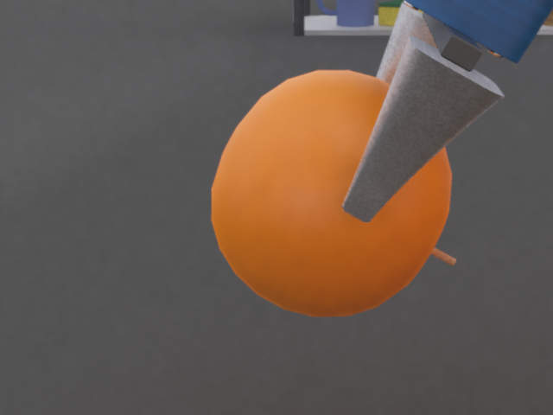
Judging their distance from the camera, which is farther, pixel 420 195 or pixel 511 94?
pixel 511 94

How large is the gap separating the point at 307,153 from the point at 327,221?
0.067 feet

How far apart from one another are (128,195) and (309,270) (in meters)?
0.392

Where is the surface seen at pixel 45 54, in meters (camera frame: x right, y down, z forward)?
(-0.358, -0.238, 1.257)

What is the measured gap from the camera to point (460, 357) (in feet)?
1.252

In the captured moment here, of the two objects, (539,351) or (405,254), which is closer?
(405,254)

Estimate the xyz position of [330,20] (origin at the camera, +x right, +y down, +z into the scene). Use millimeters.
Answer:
(102, -352, 1528)

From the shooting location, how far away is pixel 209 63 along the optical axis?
115.3 cm

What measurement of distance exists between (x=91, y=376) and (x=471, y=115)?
24.2cm

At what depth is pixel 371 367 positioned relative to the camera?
1.230 feet

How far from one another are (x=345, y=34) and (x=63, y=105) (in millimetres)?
634

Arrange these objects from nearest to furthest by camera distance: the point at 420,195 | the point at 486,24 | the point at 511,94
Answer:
the point at 486,24 < the point at 420,195 < the point at 511,94

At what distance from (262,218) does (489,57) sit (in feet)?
3.282

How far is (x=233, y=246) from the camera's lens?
0.251 m

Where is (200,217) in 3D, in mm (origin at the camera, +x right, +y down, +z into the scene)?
(-53, 7, 565)

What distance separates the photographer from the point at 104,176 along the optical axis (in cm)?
65.7

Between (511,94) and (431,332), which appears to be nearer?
(431,332)

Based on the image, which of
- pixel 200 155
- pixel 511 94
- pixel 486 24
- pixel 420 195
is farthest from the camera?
pixel 511 94

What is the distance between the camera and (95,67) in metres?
1.141

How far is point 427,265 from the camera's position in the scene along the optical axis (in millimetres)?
481

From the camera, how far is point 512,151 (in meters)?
0.707

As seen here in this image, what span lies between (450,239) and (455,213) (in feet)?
0.156

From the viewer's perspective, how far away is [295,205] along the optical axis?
0.765ft
